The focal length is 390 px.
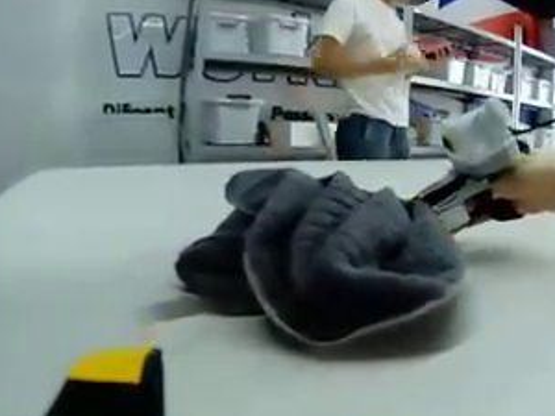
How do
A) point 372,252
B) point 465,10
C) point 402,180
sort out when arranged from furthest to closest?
1. point 465,10
2. point 402,180
3. point 372,252

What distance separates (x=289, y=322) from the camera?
23.8cm

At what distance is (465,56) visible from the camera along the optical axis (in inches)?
146.14

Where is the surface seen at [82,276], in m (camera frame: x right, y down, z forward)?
(-0.203, 0.071, 0.357)

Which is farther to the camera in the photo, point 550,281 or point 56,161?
point 56,161

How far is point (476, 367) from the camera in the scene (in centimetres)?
21.2

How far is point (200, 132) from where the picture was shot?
2.503 m

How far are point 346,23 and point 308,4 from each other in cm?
157.5

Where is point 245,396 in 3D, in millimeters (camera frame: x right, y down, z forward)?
(-24, 108, 207)

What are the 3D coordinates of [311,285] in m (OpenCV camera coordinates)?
(0.020, 0.048, 0.238)

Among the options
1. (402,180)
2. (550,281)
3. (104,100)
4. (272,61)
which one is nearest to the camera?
(550,281)

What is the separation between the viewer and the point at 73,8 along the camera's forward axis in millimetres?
2236

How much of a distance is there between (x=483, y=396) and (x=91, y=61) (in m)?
2.917

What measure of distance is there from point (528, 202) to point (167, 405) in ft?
1.313

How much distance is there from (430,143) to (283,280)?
3.152 metres

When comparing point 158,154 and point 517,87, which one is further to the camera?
point 517,87

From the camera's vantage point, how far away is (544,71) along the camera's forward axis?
3.962 metres

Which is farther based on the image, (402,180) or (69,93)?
(69,93)

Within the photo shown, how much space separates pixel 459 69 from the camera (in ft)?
9.927

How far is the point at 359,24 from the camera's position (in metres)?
1.550

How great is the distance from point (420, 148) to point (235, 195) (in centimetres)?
282.7

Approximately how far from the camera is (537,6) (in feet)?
12.694

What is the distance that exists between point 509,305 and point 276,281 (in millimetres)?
202
